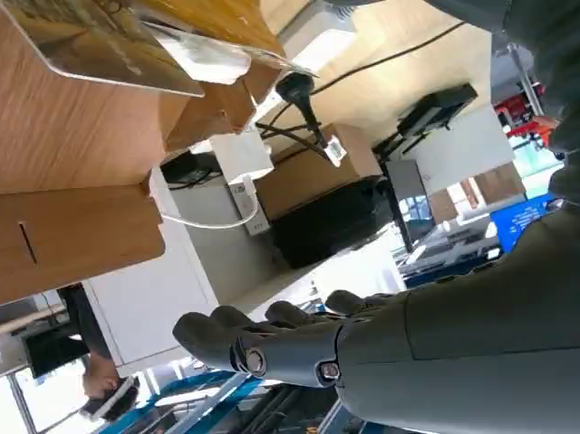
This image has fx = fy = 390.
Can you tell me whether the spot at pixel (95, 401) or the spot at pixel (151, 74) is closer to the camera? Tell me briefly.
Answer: The spot at pixel (151, 74).
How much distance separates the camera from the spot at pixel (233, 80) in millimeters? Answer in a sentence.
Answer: It's about 252 mm away.
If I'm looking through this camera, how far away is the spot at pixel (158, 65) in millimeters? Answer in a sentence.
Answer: The camera is 120 mm from the spot at pixel (158, 65).
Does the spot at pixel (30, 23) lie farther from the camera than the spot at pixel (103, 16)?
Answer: Nope
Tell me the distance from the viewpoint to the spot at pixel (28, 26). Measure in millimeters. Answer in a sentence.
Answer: The spot at pixel (28, 26) sits about 88 mm away.
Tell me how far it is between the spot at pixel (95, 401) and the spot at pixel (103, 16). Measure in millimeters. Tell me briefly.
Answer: ~1659 mm
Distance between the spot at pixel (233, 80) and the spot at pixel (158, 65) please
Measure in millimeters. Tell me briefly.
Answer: About 139 mm, straight-line.
